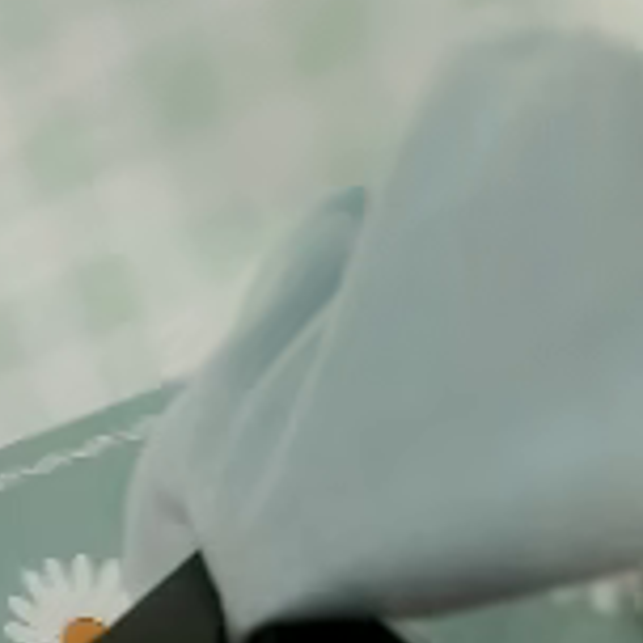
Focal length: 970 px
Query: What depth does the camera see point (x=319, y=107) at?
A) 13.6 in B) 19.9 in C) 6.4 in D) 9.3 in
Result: B)
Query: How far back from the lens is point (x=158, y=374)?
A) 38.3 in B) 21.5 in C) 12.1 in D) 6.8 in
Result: B)
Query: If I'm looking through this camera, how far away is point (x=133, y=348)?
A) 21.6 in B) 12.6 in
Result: A)
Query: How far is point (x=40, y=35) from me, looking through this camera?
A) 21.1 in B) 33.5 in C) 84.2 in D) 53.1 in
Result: A)
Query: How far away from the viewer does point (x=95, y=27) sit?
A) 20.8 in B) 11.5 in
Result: A)
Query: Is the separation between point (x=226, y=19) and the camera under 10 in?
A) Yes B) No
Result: B)
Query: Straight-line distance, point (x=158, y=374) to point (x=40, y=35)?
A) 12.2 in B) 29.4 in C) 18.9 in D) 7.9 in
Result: D)
